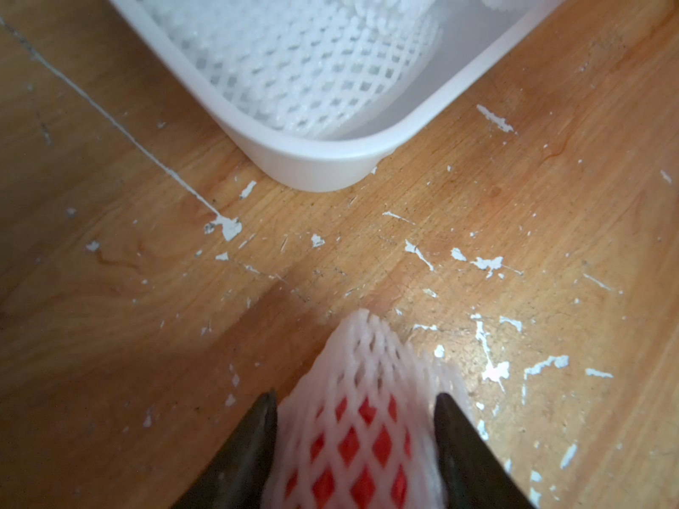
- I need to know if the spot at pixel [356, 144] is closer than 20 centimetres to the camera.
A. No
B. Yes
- B
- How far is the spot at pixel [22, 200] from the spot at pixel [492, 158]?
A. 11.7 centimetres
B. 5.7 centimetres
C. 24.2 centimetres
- C
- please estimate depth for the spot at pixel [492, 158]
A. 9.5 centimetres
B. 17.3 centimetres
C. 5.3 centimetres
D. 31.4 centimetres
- B
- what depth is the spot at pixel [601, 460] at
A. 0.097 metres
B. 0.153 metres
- B
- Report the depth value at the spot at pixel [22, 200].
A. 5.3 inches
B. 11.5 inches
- A
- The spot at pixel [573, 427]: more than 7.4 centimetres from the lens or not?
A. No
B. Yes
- B
